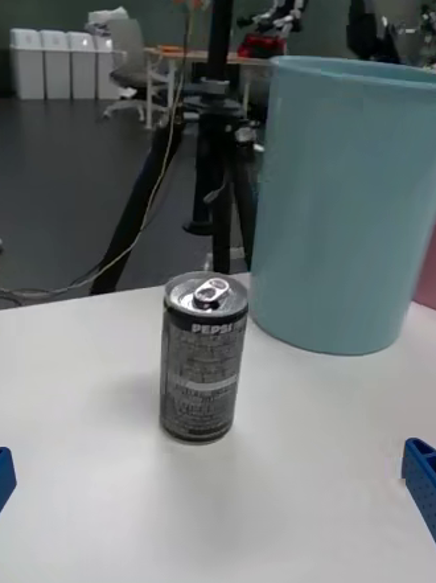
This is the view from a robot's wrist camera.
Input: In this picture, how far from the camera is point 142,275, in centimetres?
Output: 237.9 cm
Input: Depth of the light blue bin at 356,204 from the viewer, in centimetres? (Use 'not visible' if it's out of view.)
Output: 38.2 cm
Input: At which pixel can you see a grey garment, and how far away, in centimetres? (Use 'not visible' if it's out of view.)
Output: not visible
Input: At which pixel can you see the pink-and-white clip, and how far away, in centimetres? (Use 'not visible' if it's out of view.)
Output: not visible
